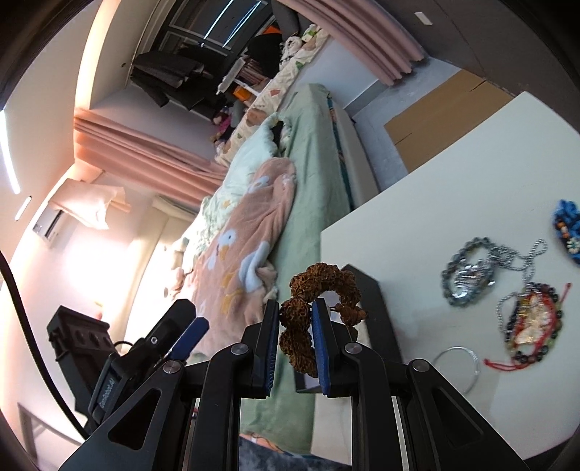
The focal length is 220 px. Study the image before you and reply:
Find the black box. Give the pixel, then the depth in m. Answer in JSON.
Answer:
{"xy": [369, 301], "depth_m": 0.205}

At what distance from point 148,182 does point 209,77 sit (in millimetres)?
1364

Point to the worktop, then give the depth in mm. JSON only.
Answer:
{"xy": [435, 203], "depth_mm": 224}

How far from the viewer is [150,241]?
2.08 m

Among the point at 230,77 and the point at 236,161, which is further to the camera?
the point at 230,77

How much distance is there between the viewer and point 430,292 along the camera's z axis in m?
0.19

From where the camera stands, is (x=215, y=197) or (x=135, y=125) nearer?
(x=215, y=197)

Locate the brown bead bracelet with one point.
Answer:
[326, 279]

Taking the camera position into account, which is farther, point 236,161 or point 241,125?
point 241,125

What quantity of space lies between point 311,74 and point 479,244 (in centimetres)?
163.2

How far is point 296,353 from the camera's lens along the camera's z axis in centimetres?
11.9

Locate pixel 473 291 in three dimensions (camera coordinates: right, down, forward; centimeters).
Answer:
(16.3, 3.8, 15.0)

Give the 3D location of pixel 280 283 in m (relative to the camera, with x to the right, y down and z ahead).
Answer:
(-0.025, 0.069, 0.448)

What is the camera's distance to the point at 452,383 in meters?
0.13

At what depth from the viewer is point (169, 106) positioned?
1929mm

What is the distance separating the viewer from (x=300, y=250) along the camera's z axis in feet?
1.44

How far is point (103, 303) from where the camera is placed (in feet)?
5.04

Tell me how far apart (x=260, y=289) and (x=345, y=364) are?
39.1 centimetres

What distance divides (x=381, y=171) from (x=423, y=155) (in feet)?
0.82

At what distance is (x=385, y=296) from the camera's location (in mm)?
239
